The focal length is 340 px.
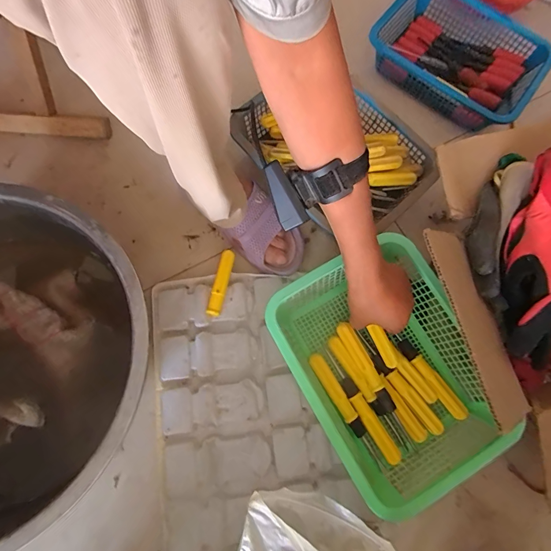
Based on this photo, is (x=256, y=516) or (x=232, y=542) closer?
(x=256, y=516)

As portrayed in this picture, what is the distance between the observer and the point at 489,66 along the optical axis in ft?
2.057

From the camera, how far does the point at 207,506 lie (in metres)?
0.428

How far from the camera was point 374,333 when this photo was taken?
44.5 centimetres

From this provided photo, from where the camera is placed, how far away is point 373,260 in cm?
35.9

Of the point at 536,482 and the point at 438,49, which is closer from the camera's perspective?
the point at 536,482

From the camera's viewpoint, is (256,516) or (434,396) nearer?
(256,516)

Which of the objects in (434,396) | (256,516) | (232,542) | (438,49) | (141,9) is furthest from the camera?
(438,49)

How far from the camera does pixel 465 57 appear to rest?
2.123 feet

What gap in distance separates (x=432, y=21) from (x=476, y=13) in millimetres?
76

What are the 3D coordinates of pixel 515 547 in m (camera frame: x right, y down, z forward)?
(0.315, 0.358, 0.448)

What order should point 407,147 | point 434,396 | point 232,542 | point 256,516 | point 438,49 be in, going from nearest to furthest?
1. point 256,516
2. point 232,542
3. point 434,396
4. point 407,147
5. point 438,49

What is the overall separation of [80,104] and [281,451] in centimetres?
65.7

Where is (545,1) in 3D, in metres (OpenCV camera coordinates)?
(0.582, -0.592, 0.736)

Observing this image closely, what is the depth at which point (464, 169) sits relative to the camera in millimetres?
468

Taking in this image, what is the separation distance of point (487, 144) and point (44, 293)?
2.082ft

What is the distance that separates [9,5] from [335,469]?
0.527 metres

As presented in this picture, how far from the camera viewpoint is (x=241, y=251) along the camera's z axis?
51.4 centimetres

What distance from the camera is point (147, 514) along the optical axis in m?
0.427

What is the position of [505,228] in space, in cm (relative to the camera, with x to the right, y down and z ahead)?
(29.2, -6.0, 43.2)

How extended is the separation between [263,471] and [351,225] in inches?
13.09

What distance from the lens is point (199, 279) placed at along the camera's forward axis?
504 mm

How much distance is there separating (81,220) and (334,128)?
0.963 ft
